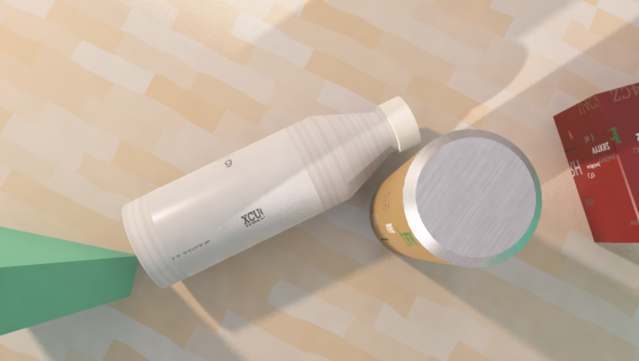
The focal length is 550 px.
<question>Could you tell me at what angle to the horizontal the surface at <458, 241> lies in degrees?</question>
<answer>Roughly 0 degrees</answer>
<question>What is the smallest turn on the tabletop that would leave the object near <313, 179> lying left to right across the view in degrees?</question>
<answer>Roughly 26 degrees</answer>
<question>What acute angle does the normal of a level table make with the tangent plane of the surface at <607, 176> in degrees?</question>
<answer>Roughly 0 degrees</answer>
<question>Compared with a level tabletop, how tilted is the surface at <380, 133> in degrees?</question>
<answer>Roughly 23 degrees</answer>
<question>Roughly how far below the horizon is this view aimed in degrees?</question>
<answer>Roughly 84 degrees</answer>
